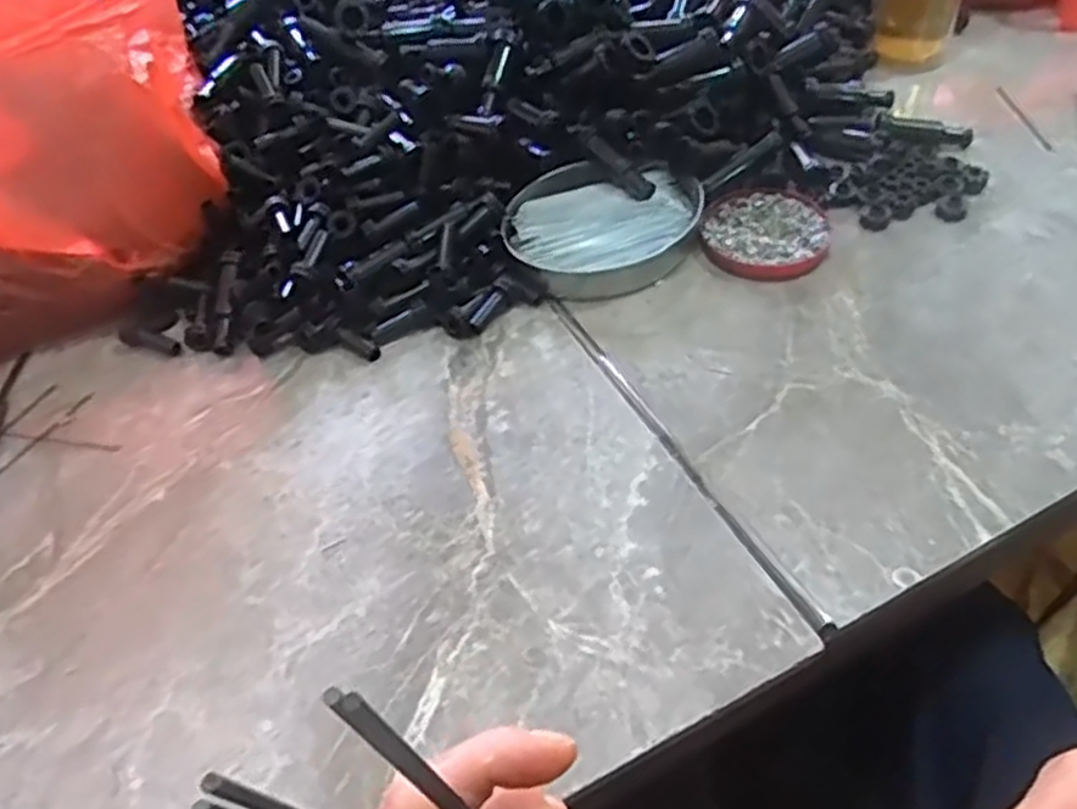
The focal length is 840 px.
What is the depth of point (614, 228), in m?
0.548
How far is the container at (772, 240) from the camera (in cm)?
56.1
